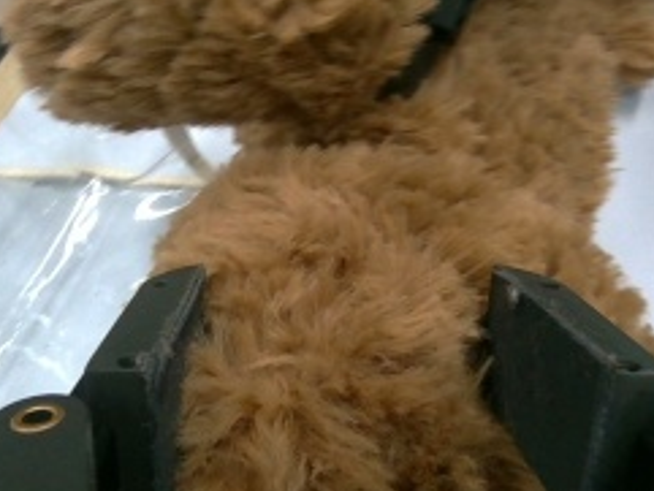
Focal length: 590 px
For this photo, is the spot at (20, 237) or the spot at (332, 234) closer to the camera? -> the spot at (332, 234)
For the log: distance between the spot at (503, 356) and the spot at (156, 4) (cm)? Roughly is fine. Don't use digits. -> ten centimetres
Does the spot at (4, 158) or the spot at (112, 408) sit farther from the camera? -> the spot at (4, 158)
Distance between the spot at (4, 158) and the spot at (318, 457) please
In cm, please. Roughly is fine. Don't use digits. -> forty-three centimetres
